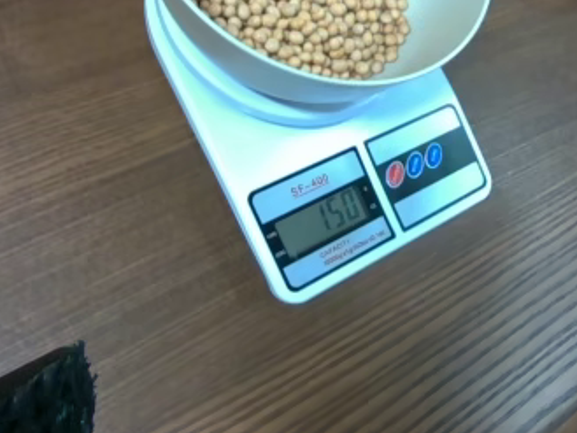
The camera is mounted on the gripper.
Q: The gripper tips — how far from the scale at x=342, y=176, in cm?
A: 21.5
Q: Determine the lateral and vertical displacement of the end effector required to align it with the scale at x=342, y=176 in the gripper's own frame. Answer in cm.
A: 1.4 to the left and 6.1 down
